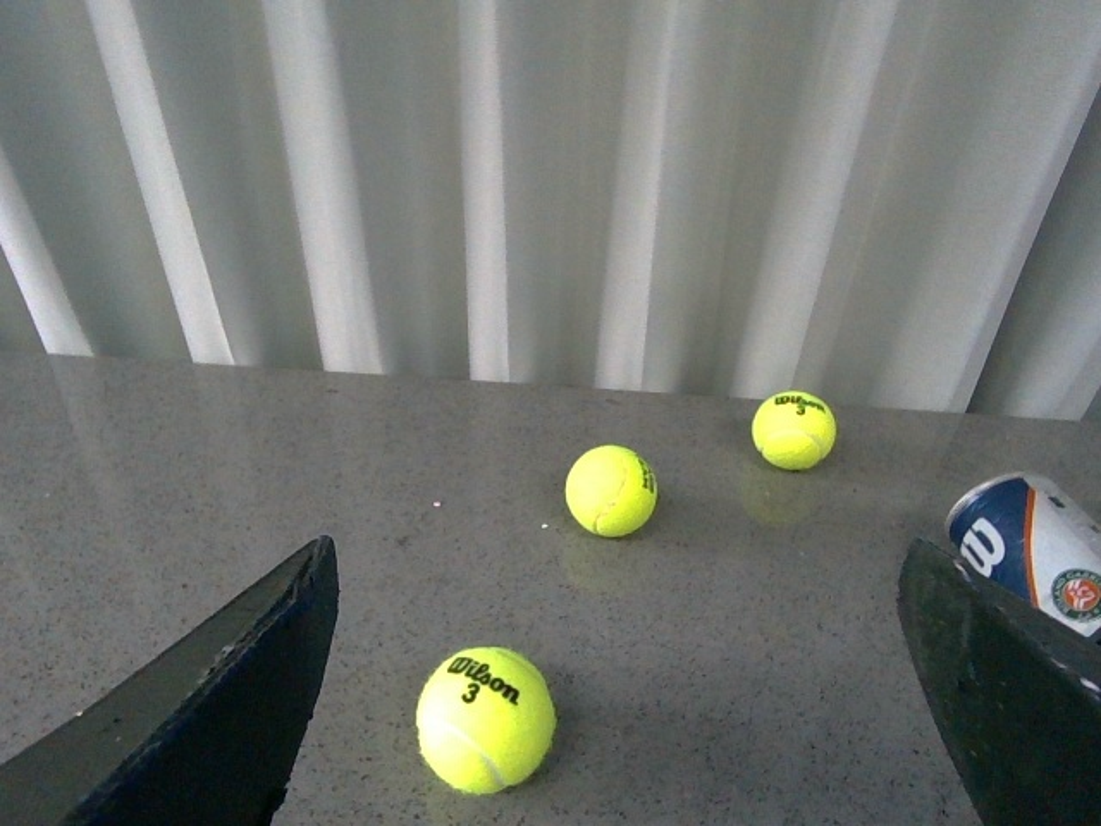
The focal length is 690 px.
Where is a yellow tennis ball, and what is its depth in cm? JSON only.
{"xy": [487, 718], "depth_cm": 32.3}
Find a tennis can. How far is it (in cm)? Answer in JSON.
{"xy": [1015, 525], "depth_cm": 39.8}
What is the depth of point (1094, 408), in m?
0.712
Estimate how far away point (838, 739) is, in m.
0.380
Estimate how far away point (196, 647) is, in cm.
7.4
